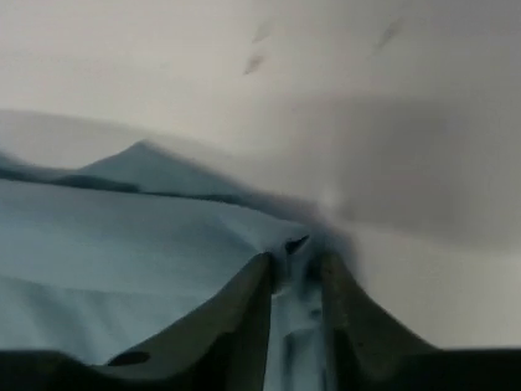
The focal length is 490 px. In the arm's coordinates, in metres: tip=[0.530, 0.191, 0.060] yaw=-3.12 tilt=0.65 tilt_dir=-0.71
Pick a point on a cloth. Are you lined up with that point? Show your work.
Cloth: at (101, 257)
Spot straight below the gripper: (337, 223)
Gap right in the image ~ -0.096 m
Gap up in the image ~ -0.027 m
Image right, in the arm's axes = (cos(yaw), sin(yaw)) = (cos(-3.12), sin(-3.12)) = (-1.000, -0.022)
Image up, in the arm's axes = (-sin(yaw), cos(yaw)) = (0.022, -1.000)
Move = gap right * image right + gap up * image up = -0.096 * (-1.000, -0.022) + (-0.027) * (0.022, -1.000) = (0.095, 0.029) m
New position = tip + move = (0.530, 0.191) + (0.095, 0.029) = (0.625, 0.220) m
Distance to move = sqrt(0.095**2 + 0.029**2) = 0.099 m
Lined up (within 0.02 m)? 0.099 >= 0.02, so no
